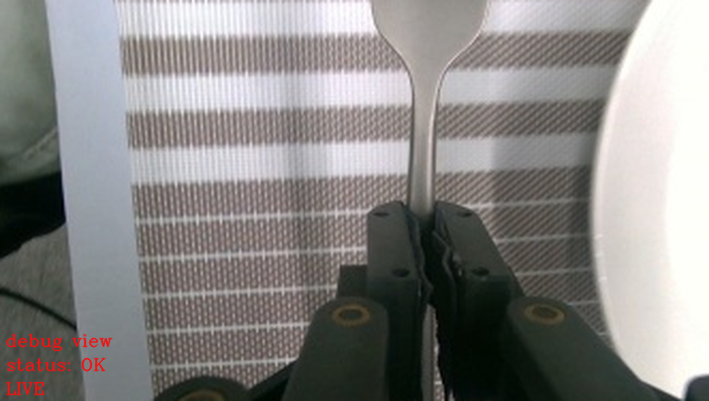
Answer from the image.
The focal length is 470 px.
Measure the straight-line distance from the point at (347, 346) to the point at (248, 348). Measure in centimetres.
Approx. 11.0 centimeters
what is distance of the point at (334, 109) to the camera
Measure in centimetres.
Approx. 15.4 centimeters
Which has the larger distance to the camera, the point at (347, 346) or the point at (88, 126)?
The point at (88, 126)
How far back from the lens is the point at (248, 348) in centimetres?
Approx. 16.2 centimeters
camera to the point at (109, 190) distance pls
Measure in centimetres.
Approx. 15.4 centimeters
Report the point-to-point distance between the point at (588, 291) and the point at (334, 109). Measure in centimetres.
Approx. 11.2 centimeters
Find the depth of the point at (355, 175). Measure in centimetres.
Approx. 15.7 centimeters
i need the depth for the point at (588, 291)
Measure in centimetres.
Approx. 16.5 centimeters
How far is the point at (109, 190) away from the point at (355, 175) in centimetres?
Approx. 8.0 centimeters
